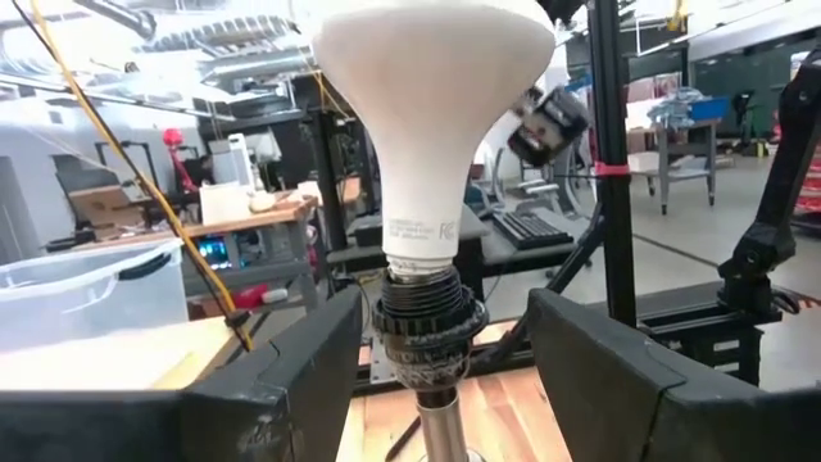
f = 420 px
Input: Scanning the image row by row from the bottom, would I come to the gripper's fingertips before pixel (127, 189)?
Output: yes
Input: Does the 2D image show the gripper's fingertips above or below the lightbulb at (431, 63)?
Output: below
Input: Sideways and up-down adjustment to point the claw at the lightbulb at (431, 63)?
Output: 0.4 cm left; 6.2 cm up
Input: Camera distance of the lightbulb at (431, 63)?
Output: 13.7 cm
